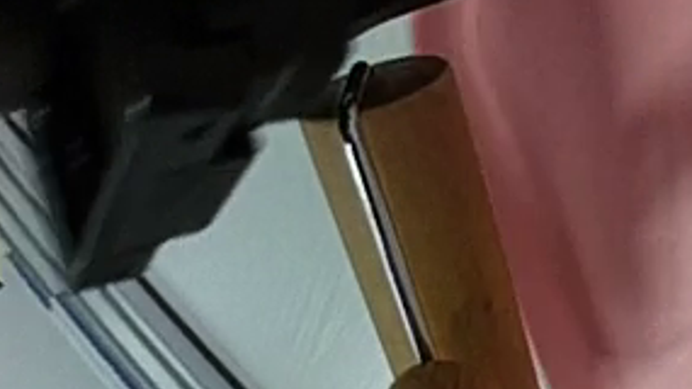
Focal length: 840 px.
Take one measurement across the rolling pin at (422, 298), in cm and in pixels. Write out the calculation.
Real size ~ 2.8 cm
Opposite edges: (371, 313), (509, 273)
Size in the image = sqrt((509 - 371)**2 + (313 - 273)**2) = 144 px
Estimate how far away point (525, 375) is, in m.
0.173
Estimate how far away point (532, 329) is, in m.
0.226
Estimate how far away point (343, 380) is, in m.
0.302
